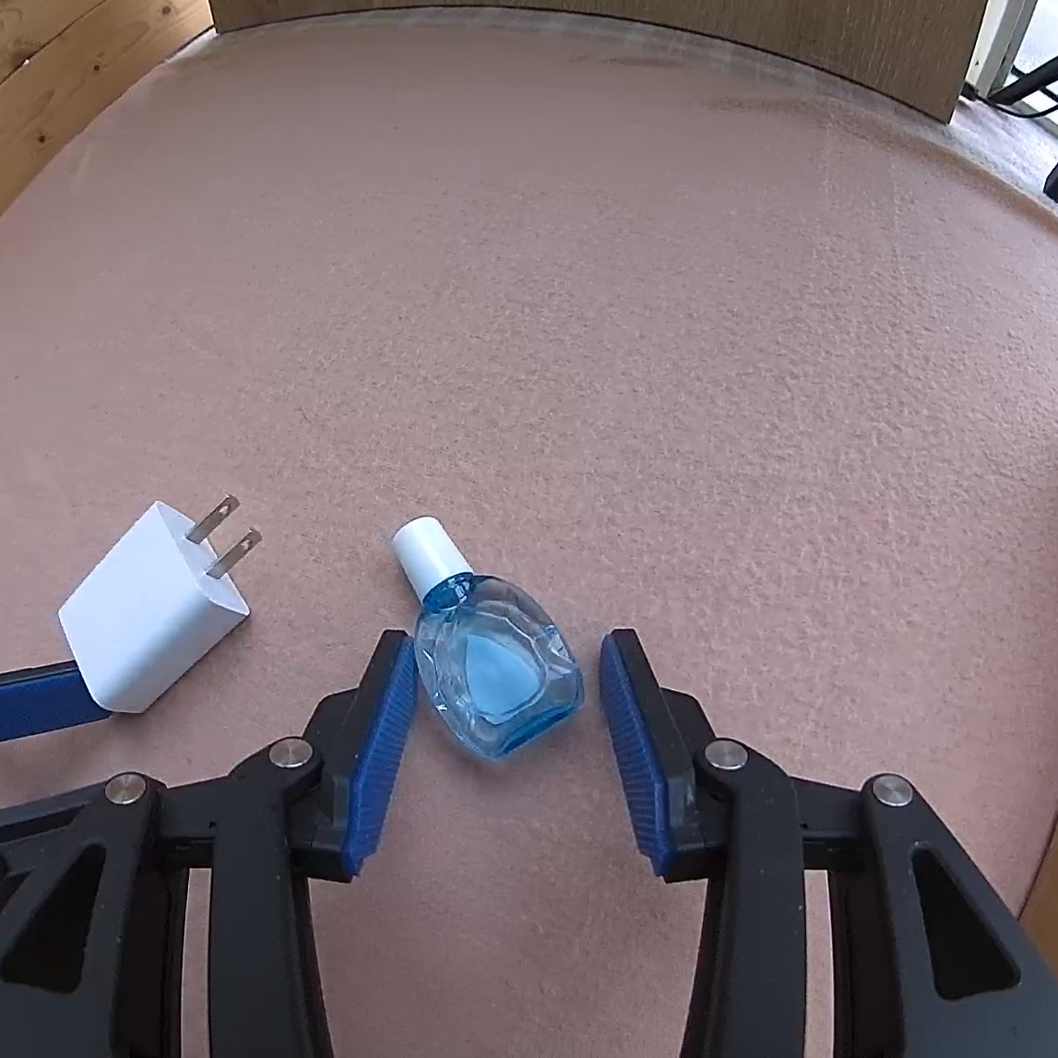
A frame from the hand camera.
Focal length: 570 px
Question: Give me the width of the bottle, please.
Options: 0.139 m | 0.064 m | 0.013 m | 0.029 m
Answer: 0.029 m

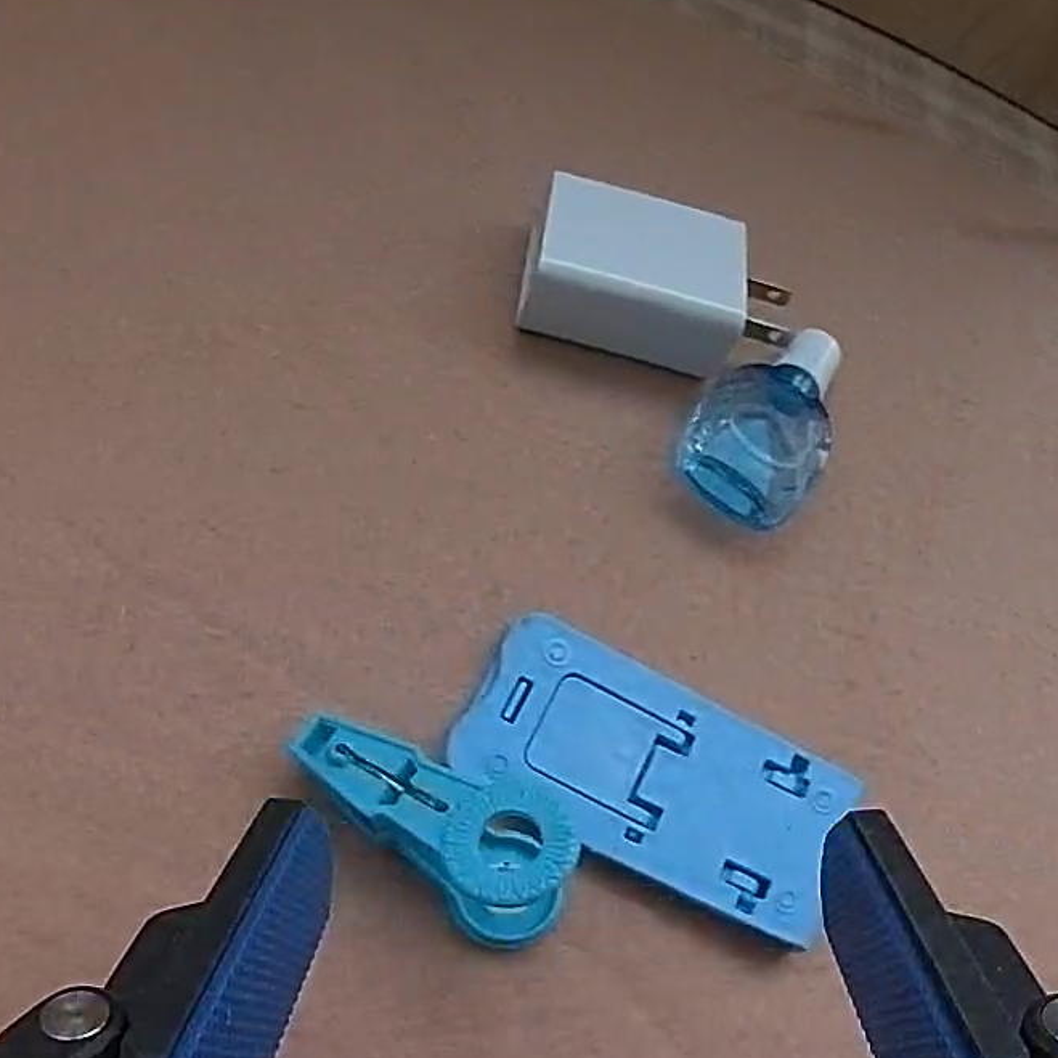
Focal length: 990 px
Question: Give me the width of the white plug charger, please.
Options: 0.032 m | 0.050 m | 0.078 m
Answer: 0.050 m

